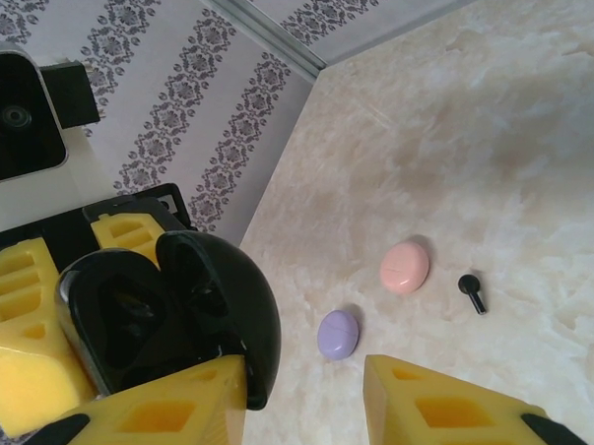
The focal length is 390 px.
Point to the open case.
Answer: (156, 322)
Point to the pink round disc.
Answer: (405, 267)
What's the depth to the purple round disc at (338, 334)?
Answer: 373 millimetres.
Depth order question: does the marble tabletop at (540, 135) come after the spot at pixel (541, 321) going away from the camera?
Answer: Yes.
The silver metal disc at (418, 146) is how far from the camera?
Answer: This image doesn't seem to have a silver metal disc in it.
